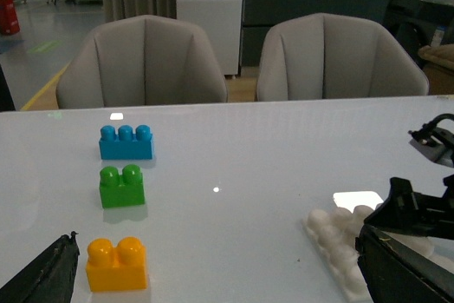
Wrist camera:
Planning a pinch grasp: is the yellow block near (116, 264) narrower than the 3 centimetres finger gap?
No
